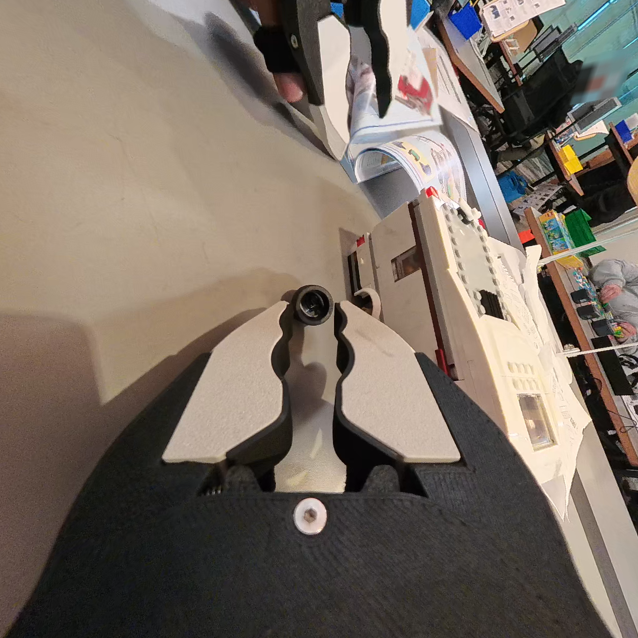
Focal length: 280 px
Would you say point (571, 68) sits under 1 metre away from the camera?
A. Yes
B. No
B
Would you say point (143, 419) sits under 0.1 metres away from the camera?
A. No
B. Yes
B
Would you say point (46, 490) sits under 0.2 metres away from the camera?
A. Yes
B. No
A
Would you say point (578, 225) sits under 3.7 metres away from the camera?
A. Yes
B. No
A
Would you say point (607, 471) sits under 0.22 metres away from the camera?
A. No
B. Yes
A
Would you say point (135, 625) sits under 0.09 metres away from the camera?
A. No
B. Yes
B
